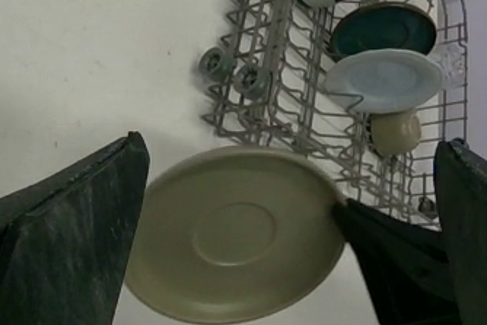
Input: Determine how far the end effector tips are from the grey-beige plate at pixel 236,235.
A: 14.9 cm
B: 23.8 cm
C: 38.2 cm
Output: B: 23.8 cm
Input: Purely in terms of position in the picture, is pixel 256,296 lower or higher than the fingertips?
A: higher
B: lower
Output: B: lower
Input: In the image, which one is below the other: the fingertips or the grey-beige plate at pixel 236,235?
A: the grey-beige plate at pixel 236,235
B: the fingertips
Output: A: the grey-beige plate at pixel 236,235
